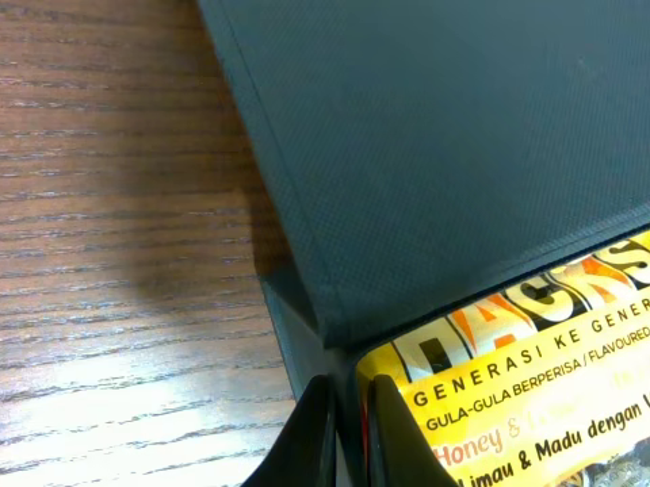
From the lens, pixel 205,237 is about 143mm away.
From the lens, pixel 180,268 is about 142mm away.
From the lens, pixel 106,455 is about 141mm away.
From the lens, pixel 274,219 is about 149mm away.
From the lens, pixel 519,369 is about 103mm away.
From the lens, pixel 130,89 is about 133mm away.
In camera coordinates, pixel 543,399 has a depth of 103mm.
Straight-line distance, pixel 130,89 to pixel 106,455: 113mm.
